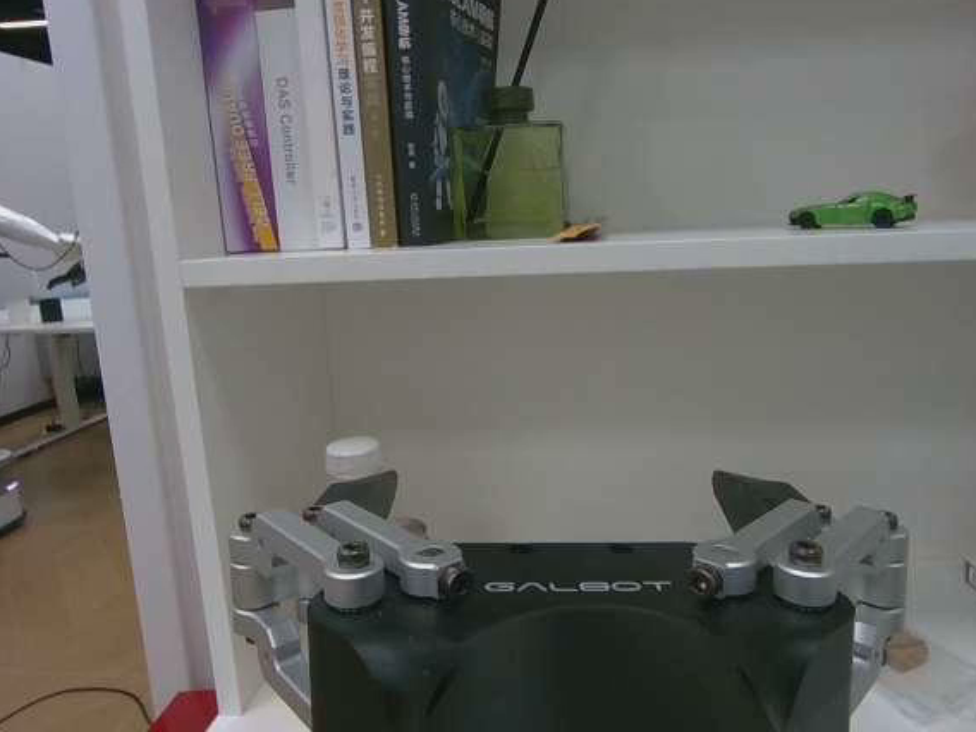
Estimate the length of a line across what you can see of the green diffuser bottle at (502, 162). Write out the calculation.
Real size ≈ 8.7 cm
Edges: (453, 165), (563, 160)
Apparent size = √((563 − 453)² + (165 − 160)²) = 110 px
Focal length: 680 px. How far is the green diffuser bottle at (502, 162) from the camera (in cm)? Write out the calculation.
Distance = focal length × real size / apparent size = 680 × 8.7 / 110 = 53.8 cm
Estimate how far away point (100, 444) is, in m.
3.405
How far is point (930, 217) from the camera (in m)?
0.624
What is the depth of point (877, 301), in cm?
64.3
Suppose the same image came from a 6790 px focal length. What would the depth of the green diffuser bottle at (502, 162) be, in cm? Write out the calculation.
Distance = focal length × real size / apparent size = 6790 × 8.7 / 110 = 537.0 cm
